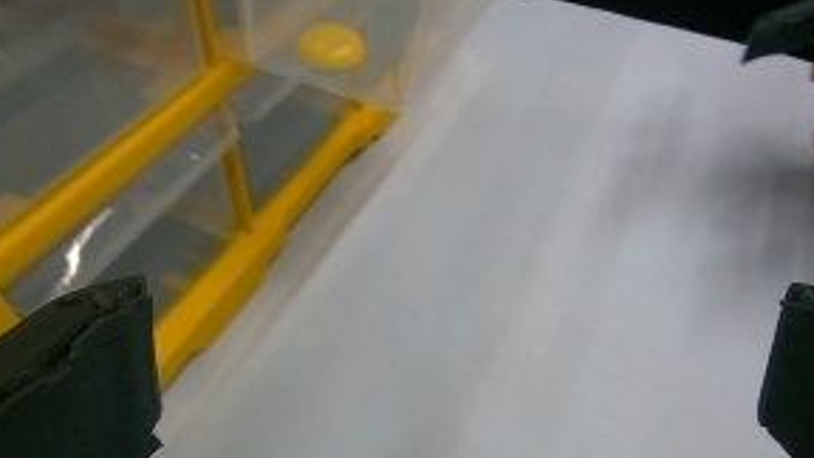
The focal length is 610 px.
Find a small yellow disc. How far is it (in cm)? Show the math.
Position in the image: (332, 49)
Edges: (332, 24), (332, 69)
Apparent size = 69 - 24 = 45 px
Physical size ≈ 1.6 cm
Distance from the camera = focal length * physical size / apparent size = 610 * 1.6 / 45 = 21.7 cm
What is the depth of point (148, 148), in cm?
21.9
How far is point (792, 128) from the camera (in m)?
0.44
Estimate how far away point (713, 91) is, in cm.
46.3
